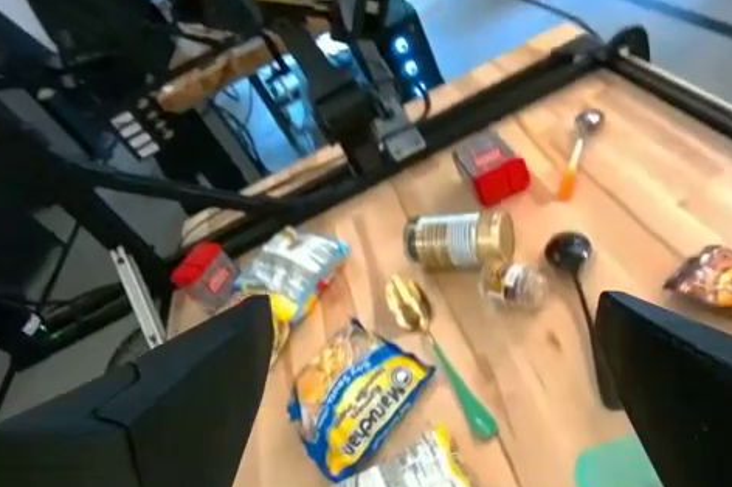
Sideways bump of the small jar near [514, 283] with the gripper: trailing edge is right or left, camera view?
Left.
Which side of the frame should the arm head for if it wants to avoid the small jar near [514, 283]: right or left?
Left.
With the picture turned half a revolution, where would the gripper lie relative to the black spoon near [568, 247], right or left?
Right.
